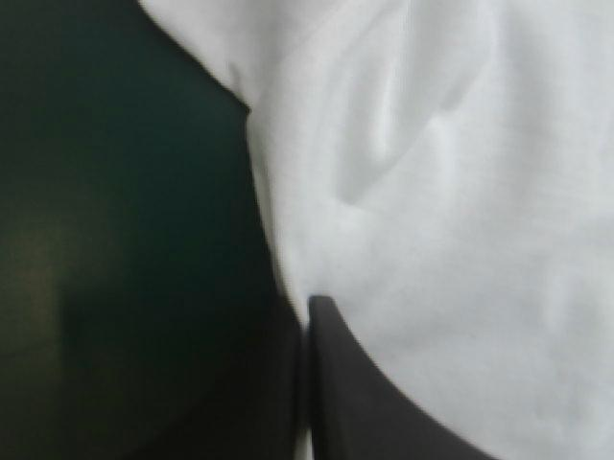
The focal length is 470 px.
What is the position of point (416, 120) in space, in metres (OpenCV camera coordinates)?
(0.029, -0.022, 0.121)

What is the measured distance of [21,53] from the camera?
4.19 inches

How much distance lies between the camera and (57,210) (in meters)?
0.11

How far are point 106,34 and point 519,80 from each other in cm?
10.4

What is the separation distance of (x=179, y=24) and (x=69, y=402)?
0.313 feet

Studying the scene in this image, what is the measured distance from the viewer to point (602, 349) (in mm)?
136

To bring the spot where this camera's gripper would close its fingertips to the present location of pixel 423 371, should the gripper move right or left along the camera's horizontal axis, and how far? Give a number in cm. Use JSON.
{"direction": "right", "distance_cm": 3.1}

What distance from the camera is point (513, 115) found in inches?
5.06

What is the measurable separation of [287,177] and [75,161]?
49 millimetres

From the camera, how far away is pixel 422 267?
0.13 m

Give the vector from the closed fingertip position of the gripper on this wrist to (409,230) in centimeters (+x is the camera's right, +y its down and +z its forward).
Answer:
(2.6, -2.5, 0.6)

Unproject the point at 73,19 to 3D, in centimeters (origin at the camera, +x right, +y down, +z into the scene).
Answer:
(-5.1, -4.2, 10.6)

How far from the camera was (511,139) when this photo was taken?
0.423 ft

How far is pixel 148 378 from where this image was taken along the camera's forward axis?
4.72 inches

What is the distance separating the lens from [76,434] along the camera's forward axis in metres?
0.12

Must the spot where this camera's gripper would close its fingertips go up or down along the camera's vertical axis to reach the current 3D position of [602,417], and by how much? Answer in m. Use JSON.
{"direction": "down", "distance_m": 0.030}

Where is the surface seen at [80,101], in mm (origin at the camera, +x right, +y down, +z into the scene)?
(-51, -24, 109)

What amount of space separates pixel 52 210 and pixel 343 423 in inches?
3.31

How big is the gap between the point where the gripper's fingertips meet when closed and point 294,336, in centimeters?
2.7

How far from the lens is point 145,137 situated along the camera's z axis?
0.11m

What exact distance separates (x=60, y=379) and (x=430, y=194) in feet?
0.34
